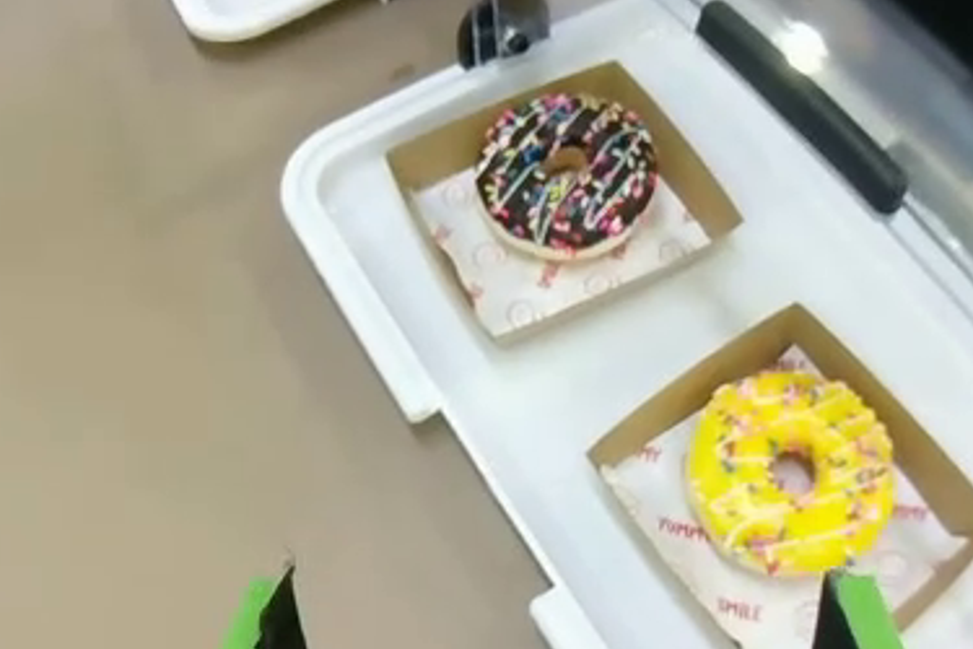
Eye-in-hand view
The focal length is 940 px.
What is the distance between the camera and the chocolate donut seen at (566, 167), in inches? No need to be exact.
19 inches
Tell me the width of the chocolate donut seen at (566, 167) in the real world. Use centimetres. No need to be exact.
9 centimetres
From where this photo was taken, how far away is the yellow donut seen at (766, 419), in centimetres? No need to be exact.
40 centimetres
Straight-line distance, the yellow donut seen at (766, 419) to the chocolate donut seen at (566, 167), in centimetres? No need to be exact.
17 centimetres
